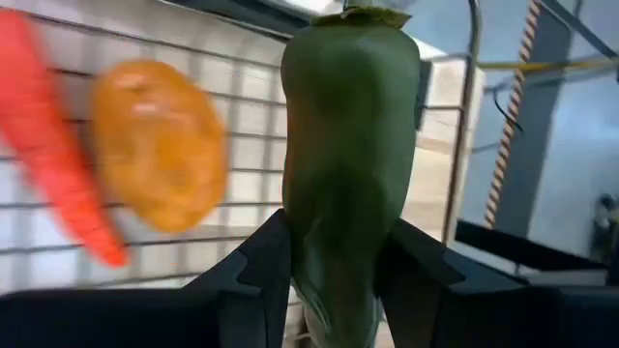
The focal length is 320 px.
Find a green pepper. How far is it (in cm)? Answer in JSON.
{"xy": [351, 57], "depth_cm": 7.0}
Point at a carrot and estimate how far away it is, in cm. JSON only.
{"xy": [35, 130], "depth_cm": 15.0}
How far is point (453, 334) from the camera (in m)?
0.06
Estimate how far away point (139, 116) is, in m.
0.15
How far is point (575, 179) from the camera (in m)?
2.32
